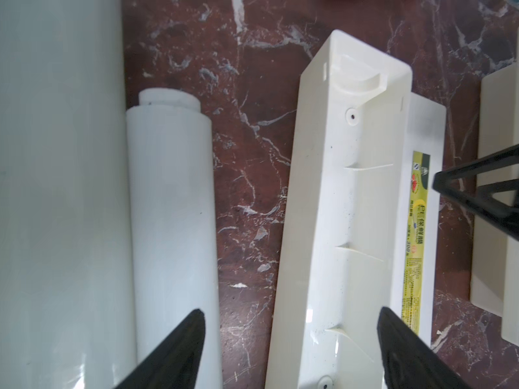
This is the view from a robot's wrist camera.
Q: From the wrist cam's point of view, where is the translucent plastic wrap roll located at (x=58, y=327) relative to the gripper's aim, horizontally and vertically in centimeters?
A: left: 12.2 centimetres / down: 2.3 centimetres
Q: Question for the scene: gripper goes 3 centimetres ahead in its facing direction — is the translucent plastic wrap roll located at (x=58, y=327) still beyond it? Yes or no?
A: no
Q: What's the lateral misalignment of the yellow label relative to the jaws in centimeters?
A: right: 14.6 centimetres
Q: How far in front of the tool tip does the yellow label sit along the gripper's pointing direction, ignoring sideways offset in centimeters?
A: 14.3 centimetres
